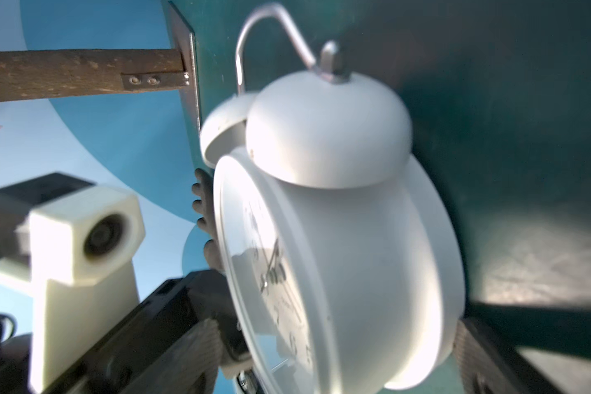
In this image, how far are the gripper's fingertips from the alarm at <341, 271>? 0.037 metres
